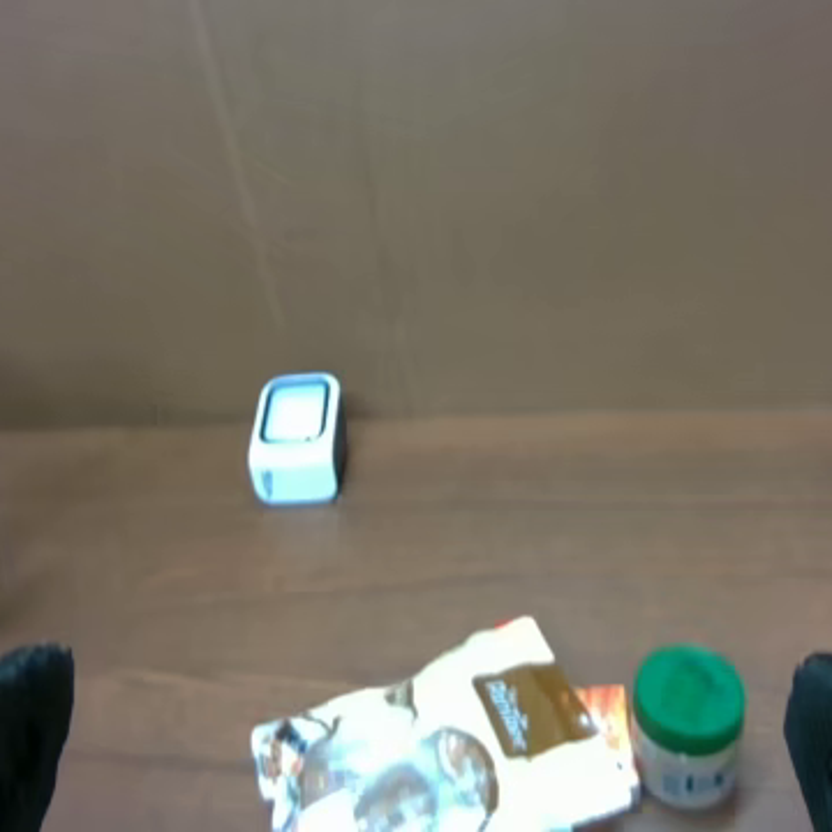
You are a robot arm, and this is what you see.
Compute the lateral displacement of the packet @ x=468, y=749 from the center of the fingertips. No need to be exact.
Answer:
About 2 centimeters right.
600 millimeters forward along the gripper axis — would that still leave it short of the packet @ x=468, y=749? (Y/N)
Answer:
N.
